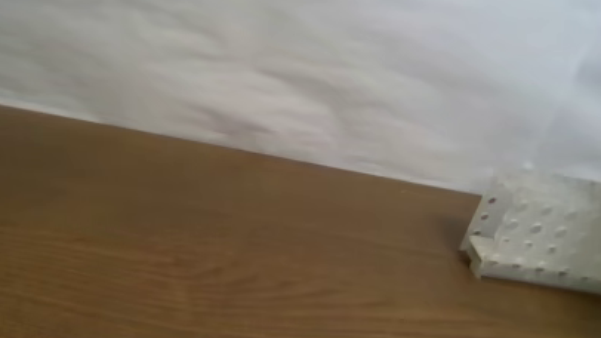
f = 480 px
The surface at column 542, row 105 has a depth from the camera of 61.4 cm.
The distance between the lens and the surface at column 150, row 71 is 58.8 cm.
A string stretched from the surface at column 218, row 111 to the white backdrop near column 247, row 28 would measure 10.8 cm.
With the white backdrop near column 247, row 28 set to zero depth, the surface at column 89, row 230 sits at -16.5 cm.
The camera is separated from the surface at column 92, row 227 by 41.0 cm.
